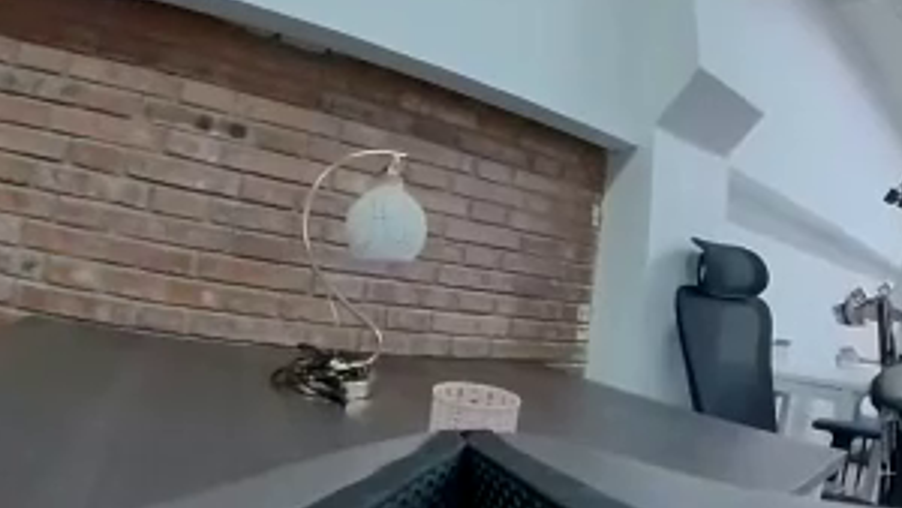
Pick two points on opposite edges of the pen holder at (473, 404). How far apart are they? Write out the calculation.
Actual span ≈ 8.3 cm
Edges: (430, 406), (518, 409)
Apparent span = √((518 - 430)² + (409 - 406)²) = 88 px
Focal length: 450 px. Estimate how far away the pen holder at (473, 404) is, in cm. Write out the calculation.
Depth = focal length × actual span / apparent span = 450 × 8.3 / 88 = 42.4 cm
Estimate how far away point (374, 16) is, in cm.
96.2
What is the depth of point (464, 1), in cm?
108.3
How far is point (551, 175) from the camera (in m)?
1.335
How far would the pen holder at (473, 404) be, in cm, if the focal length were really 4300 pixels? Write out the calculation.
Depth = focal length × actual span / apparent span = 4300 × 8.3 / 88 = 405.6 cm
